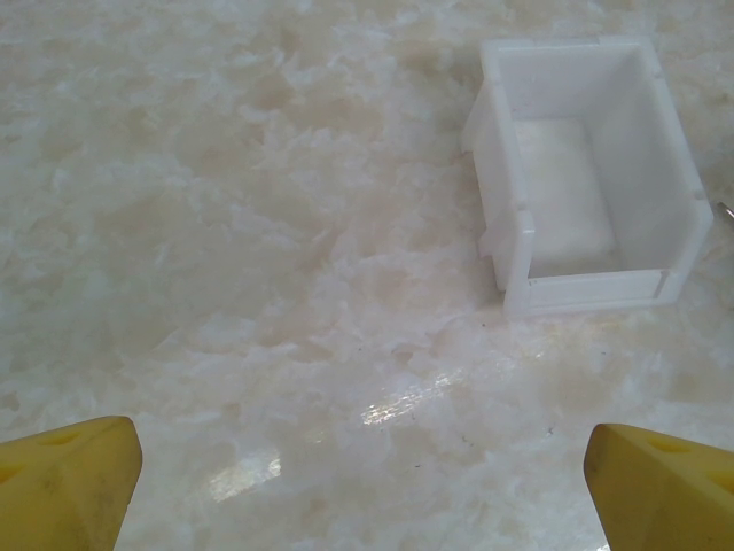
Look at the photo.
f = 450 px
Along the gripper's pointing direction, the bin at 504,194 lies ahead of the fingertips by 21 centimetres.
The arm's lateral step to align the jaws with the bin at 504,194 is 9 centimetres right.
